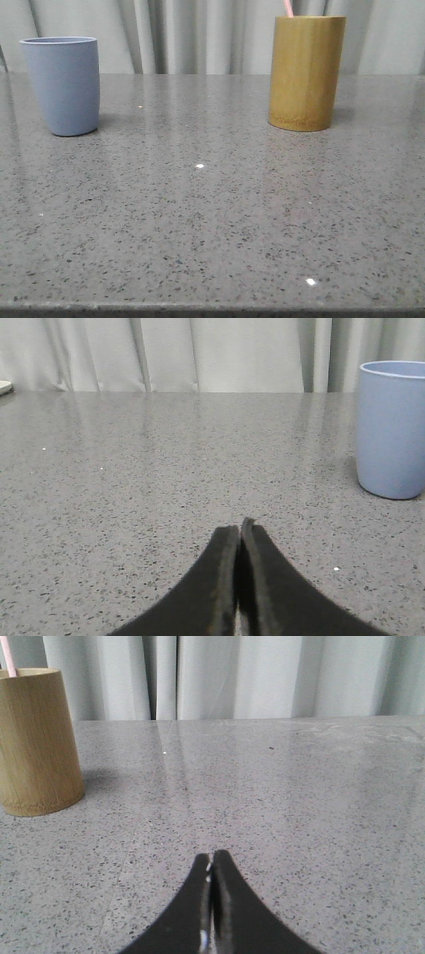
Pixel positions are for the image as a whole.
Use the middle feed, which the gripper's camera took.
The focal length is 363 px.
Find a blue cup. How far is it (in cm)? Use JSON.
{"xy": [408, 428], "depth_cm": 27.2}
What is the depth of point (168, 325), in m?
0.618
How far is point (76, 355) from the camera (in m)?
0.654
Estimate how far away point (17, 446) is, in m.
0.426
